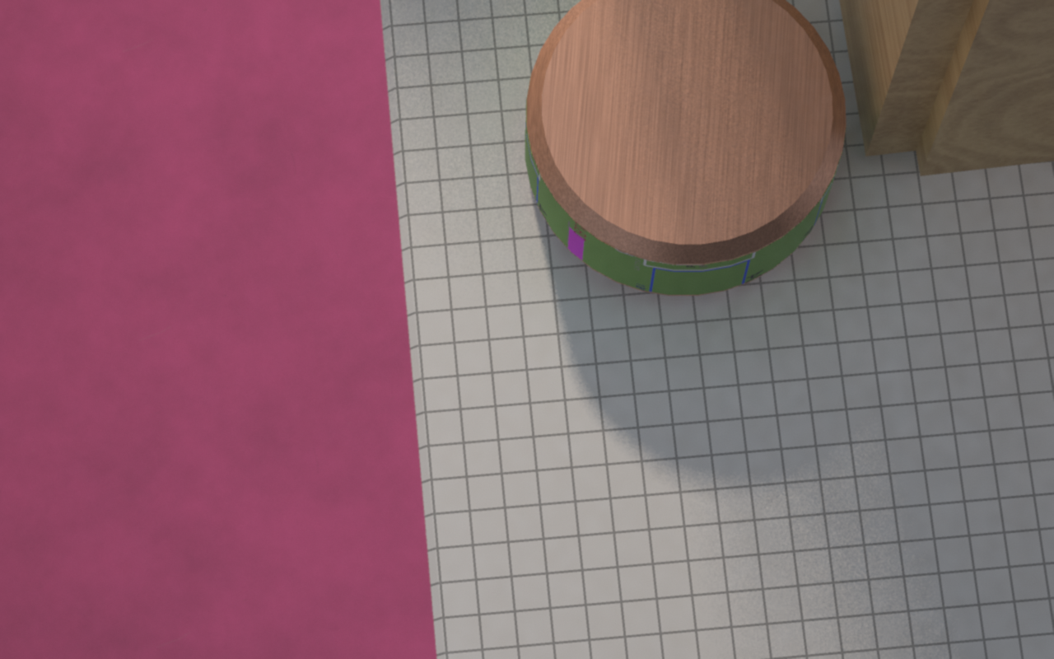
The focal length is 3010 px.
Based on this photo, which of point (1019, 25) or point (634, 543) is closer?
point (1019, 25)

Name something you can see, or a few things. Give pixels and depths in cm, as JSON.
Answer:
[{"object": "can", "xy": [683, 138], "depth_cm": 79.1}]

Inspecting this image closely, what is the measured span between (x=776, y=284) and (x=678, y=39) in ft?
0.24

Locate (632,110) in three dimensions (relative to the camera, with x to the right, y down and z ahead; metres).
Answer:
(0.028, -0.058, 0.793)

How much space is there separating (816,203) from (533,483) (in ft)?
0.34

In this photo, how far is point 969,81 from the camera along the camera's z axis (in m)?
0.76

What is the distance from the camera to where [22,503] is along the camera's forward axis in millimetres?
1706

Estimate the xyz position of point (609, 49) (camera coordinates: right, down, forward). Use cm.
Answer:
(2.2, -7.4, 79.9)

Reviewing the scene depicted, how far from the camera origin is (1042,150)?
0.82 metres

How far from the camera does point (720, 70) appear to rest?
0.80 m

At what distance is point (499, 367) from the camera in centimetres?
80.8

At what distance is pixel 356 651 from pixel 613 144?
0.93 m

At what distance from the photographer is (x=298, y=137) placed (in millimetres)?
1775

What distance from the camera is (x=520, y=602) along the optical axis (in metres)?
0.79

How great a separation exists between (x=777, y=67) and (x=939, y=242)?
2.70 inches

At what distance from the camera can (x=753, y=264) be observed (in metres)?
0.80
